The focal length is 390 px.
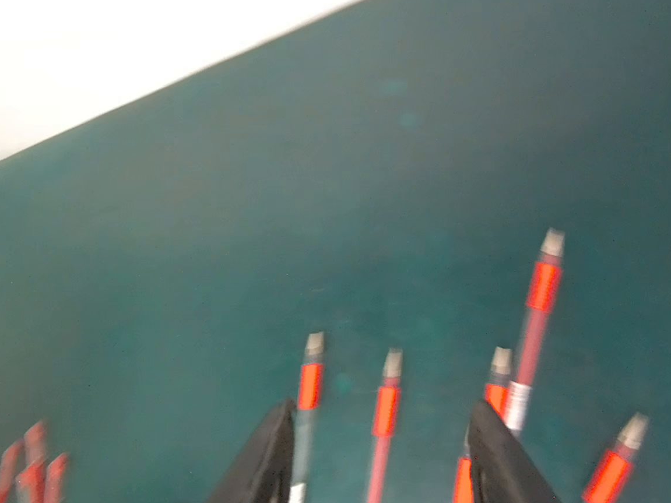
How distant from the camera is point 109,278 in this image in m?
0.48

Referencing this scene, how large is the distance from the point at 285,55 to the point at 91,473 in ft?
1.47

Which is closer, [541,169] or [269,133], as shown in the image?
[541,169]

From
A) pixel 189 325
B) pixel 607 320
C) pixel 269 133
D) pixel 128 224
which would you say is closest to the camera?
pixel 607 320

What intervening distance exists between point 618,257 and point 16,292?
0.68m

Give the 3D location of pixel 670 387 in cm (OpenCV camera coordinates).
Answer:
(20.0, 7.5, 22.5)

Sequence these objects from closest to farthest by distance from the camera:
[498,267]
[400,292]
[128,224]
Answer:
[498,267] < [400,292] < [128,224]

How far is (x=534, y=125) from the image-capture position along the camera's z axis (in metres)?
0.30

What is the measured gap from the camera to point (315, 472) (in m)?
0.31

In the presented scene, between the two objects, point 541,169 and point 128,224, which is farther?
point 128,224

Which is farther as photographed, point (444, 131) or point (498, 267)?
point (444, 131)

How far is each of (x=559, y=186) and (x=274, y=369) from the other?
270 millimetres

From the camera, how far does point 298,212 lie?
15.32 inches

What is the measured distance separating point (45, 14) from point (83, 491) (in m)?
0.48

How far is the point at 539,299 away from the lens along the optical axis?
27.0 cm

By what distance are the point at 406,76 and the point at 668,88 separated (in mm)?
219

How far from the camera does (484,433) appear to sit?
81mm

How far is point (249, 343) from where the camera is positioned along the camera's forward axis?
372 mm

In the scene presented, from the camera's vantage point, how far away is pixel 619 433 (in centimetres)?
23.2

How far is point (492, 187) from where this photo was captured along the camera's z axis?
30.7 centimetres

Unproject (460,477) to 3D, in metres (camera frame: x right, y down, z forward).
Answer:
(0.025, 0.041, 0.081)

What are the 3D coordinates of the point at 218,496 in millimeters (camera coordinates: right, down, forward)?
(-19, 38, 73)

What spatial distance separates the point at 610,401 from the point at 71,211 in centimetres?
62.8
